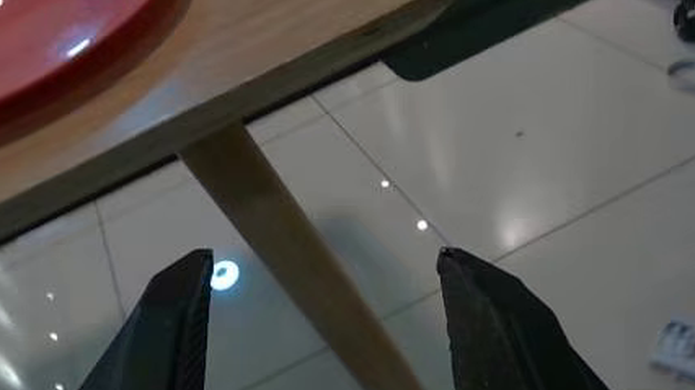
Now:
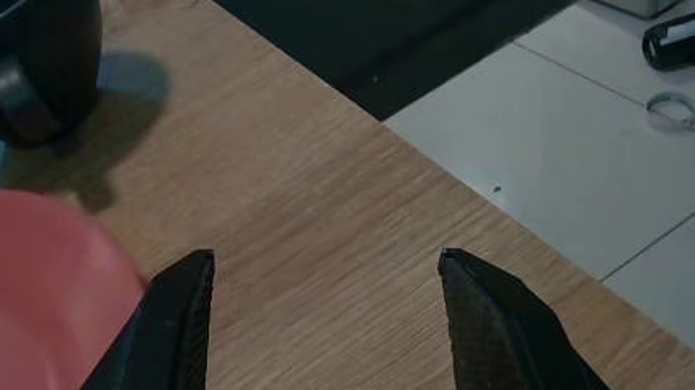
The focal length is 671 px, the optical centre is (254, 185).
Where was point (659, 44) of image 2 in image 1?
[687, 16]
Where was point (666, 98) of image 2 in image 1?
[688, 64]
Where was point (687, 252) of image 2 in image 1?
[680, 186]
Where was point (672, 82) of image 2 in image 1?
out of view
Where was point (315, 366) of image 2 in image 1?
out of view
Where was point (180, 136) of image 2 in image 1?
out of view
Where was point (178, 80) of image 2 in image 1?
out of view
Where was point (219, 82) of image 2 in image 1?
out of view
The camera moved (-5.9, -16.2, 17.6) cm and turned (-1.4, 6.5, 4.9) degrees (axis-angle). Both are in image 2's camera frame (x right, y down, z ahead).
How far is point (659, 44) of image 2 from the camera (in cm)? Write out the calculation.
Match in image 1: (687, 16)
Lens distortion: small
With the camera's turn undone = (687, 16) rotated by (1.4, -6.5, -4.9) degrees = (573, -22)
Shift in x = 573 − 659 = -86 px
Pixels from centre = 573 − 254 = 319 px
Depth = (focal length × move right − pixels from centre × move ahead) ÷ shift = (671 × (-5.9) − 319 × 17.6) ÷ (-86) = (-3958.9 − 5614.4) ÷ (-86) = -9573.3 ÷ (-86) = 111.3 cm
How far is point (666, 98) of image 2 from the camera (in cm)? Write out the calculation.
Match in image 1: (688, 64)
Lens distortion: small
With the camera's turn undone = (688, 64) rotated by (1.4, -6.5, -4.9) degrees = (577, 24)
Shift in x = 577 − 666 = -89 px
Pixels from centre = 577 − 254 = 323 px
Depth = (focal length × move right − pixels from centre × move ahead) ÷ shift = (671 × (-5.9) − 323 × 17.6) ÷ (-89) = (-3958.9 − 5684.8) ÷ (-89) = -9643.7 ÷ (-89) = 108.4 cm
